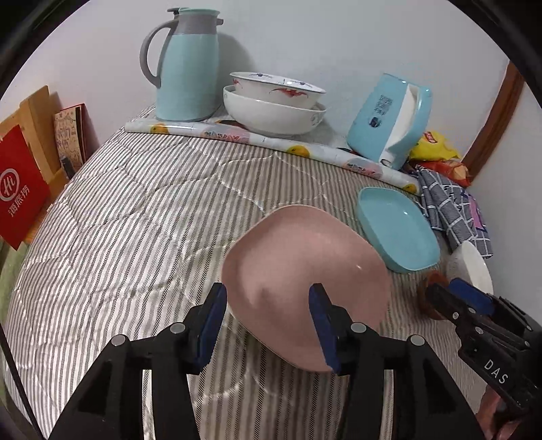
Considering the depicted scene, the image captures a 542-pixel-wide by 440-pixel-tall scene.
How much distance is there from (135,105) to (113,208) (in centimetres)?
41.3

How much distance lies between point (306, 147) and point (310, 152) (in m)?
0.011

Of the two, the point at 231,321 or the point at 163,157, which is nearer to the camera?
the point at 231,321

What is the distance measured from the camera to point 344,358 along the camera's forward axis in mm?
64

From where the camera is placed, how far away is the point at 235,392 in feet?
0.426

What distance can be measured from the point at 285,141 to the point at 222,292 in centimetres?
28.1

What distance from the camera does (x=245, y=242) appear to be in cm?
18.4

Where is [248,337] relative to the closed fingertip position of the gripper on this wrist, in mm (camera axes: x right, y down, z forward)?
(-16, 51, 31)

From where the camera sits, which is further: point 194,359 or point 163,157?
point 163,157

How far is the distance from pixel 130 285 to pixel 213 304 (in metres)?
0.123

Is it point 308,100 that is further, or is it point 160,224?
point 308,100

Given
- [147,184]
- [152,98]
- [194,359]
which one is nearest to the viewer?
[194,359]

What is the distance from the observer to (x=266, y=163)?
0.996ft

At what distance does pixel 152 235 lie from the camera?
198 mm

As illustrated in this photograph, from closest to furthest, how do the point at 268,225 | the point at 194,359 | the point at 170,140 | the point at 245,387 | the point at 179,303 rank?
the point at 194,359
the point at 245,387
the point at 179,303
the point at 268,225
the point at 170,140

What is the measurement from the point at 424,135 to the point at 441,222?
0.263m

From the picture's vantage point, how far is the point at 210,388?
128mm

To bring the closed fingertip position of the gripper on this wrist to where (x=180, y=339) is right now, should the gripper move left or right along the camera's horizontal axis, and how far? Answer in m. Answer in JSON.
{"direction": "left", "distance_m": 0.034}

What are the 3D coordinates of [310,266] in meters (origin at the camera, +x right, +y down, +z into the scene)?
(0.040, 0.029, 0.192)

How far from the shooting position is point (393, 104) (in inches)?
10.97

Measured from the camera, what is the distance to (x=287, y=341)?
5.50 inches

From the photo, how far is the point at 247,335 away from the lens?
16.2 centimetres

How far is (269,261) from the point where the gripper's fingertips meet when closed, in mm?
61

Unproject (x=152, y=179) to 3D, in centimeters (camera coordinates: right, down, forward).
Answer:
(-15.5, -7.6, 24.4)

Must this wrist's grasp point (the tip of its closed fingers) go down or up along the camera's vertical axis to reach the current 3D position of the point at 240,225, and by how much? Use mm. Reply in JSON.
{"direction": "up", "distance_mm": 45}

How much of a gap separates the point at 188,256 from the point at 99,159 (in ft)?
0.847

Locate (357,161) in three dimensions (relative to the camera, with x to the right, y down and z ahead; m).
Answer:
(0.157, -0.131, 0.327)
